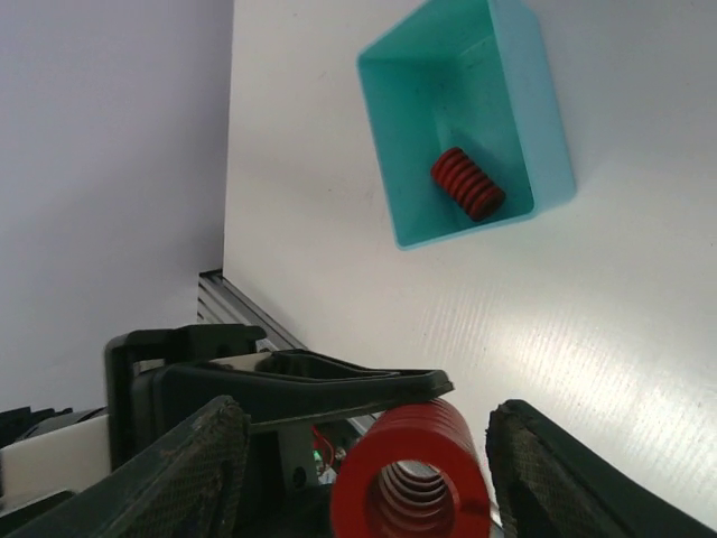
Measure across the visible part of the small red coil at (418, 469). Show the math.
Actual span ≈ 2.5 cm
Edge pixels: (342, 469), (480, 469)
Span in pixels = 480 - 342 = 138 px
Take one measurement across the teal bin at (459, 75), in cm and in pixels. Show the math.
Actual span ≈ 11.9 cm
Edge pixels: (373, 134), (554, 94)
Span in pixels = √((554 - 373)² + (134 - 94)²) = 185 px
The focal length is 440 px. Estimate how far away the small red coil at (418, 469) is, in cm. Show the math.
Distance = focal length × actual span / span in pixels = 440 × 2.5 / 138 = 8.0 cm
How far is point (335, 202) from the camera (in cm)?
45.2
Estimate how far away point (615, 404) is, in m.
0.285
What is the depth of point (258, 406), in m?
0.122
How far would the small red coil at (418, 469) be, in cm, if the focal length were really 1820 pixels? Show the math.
Distance = focal length × actual span / span in pixels = 1820 × 2.5 / 138 = 33.0 cm
